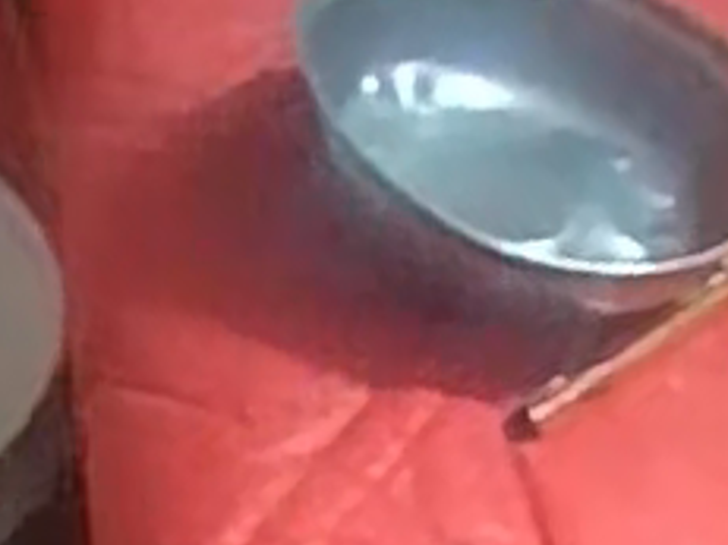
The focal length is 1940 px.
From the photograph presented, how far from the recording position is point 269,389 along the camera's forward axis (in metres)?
0.514

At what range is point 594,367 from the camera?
0.517 m

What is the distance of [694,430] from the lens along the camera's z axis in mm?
512

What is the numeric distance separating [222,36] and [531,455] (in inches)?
15.94

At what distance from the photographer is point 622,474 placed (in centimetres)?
49.9

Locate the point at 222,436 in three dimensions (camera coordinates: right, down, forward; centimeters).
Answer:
(-3.6, 4.2, 50.1)

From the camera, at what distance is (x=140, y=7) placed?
854 millimetres

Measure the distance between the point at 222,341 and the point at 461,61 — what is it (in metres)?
0.122

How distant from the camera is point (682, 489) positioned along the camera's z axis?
497 mm

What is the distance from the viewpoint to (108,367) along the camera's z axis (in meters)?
0.541

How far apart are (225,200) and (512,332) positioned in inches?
7.47

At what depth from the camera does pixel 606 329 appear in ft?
1.701

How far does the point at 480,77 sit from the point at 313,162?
7.0cm

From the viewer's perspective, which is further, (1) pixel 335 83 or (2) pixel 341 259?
(1) pixel 335 83

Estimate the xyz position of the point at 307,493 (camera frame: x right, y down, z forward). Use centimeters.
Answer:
(-1.4, 5.5, 48.1)

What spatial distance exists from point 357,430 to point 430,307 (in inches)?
1.50

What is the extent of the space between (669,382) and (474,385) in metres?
0.054

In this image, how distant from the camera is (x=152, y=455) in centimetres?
50.0

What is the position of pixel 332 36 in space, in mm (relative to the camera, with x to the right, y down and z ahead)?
(-9, -69, 573)
